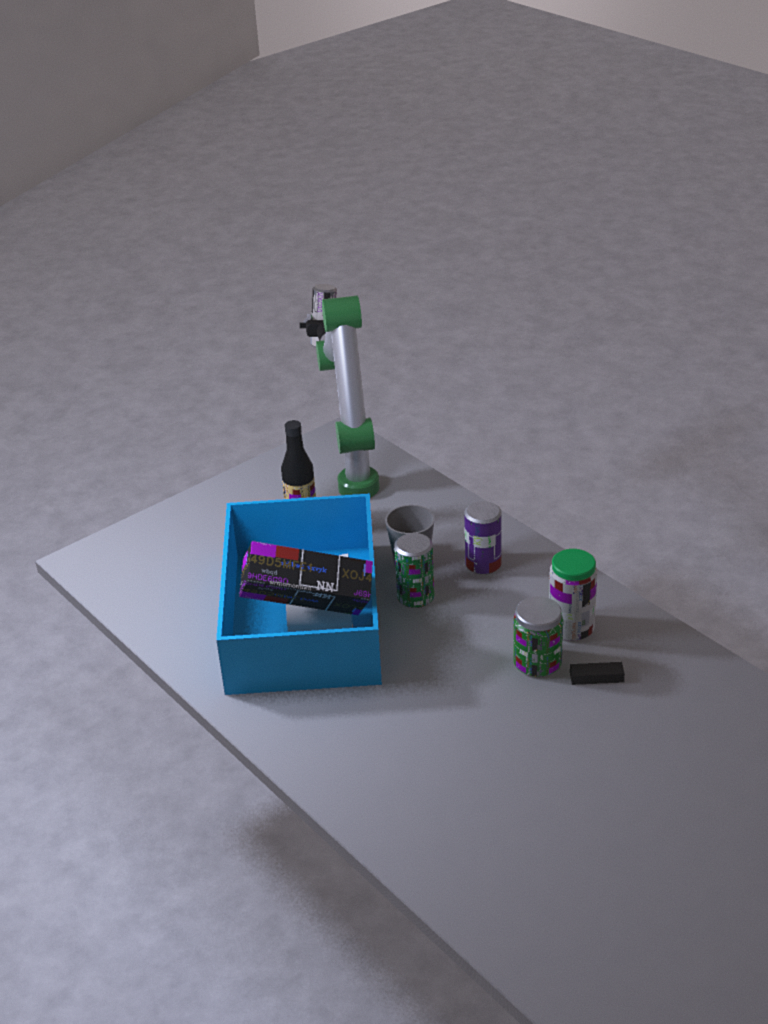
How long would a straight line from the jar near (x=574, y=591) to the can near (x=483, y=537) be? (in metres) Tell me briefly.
They're about 0.24 metres apart.
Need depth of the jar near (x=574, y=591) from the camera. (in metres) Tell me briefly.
Maybe 2.36 metres.
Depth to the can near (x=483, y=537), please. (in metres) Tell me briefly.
I'd estimate 2.54 metres.
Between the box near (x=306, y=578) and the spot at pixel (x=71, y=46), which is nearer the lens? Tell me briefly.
Going with the box near (x=306, y=578).
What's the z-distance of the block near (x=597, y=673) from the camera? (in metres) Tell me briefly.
I'd estimate 2.34 metres.
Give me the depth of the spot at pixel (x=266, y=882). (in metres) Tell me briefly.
Its depth is about 3.01 metres.
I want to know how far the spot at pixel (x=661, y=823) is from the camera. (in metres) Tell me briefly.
I'd say 2.10 metres.
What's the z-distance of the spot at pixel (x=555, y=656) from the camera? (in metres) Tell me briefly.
Its depth is about 2.35 metres.
